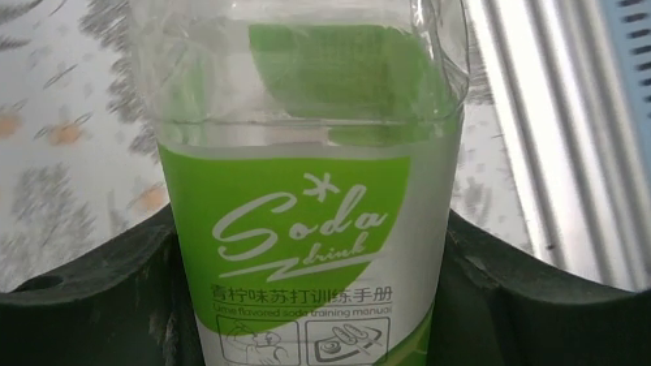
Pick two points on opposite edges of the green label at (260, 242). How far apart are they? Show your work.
True span ≈ 3.6 cm
Opposite edges: (179, 239), (381, 247)
Span in the image = √((381 - 179)² + (247 - 239)²) = 202 px
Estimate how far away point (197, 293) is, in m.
0.09
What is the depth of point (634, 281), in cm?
32.7
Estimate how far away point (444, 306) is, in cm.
9.5
